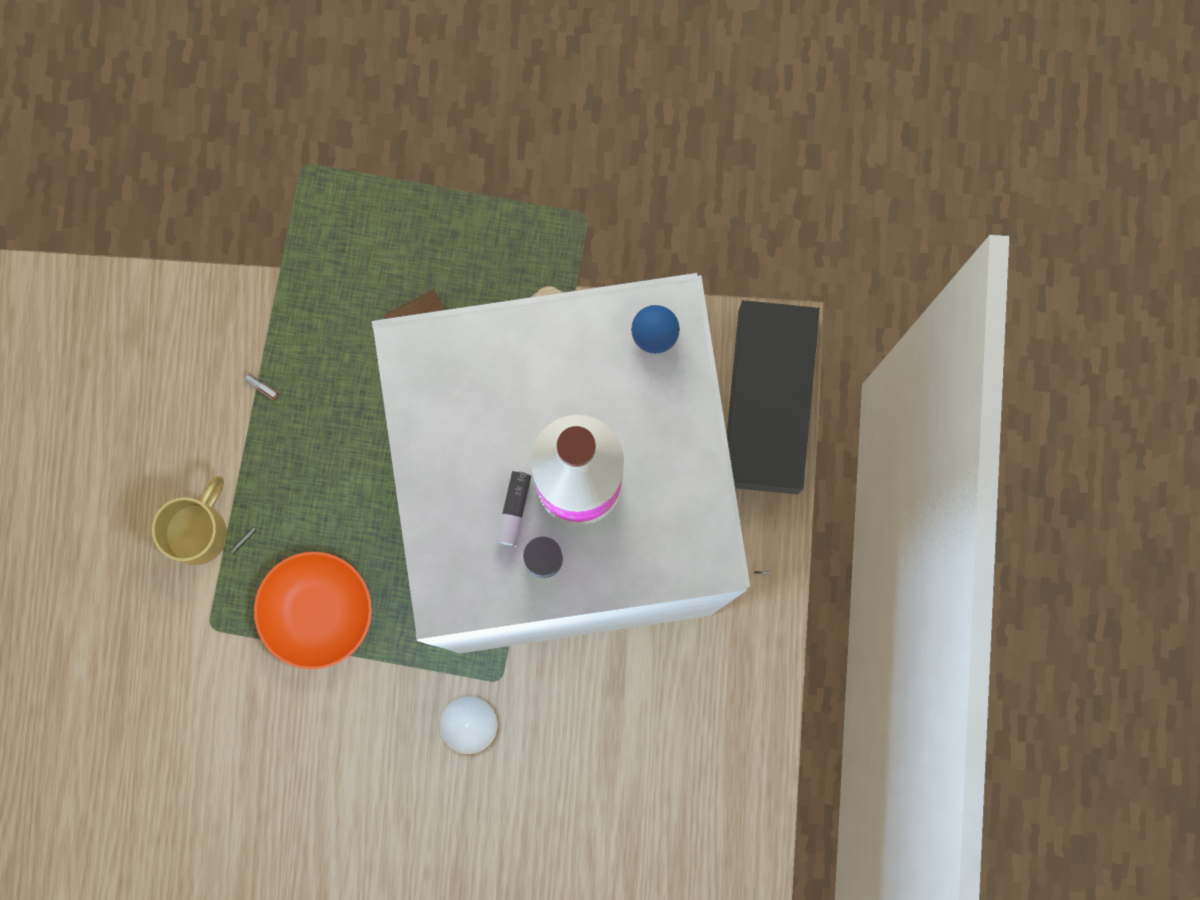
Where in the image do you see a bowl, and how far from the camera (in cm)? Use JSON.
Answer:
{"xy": [312, 610], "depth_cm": 258.3}

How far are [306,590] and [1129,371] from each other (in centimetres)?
140.6

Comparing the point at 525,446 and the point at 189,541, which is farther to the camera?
the point at 189,541

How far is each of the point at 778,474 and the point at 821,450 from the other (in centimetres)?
80.4

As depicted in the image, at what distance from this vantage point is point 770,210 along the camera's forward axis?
3369 millimetres

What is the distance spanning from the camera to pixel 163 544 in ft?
8.374

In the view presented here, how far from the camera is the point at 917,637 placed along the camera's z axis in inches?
101.70

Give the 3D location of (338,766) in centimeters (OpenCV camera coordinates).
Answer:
(-30.5, 37.0, 256.9)

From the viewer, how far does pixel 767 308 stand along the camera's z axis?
2557 mm

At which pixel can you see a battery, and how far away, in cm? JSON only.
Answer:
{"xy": [261, 386], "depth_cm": 260.6}

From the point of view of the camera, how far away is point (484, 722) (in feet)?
8.251

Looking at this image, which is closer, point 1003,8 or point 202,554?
point 202,554

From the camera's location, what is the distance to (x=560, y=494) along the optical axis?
5.812ft

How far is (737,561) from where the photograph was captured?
1.967m

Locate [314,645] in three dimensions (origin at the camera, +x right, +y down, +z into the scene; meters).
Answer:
(-0.334, 0.229, 2.577)

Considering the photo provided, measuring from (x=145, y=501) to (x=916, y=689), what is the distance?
93.3cm

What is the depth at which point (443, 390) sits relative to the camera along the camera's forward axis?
6.507 ft

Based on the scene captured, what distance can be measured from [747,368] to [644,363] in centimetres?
57.8

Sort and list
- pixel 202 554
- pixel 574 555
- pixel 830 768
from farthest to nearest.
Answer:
pixel 830 768
pixel 202 554
pixel 574 555
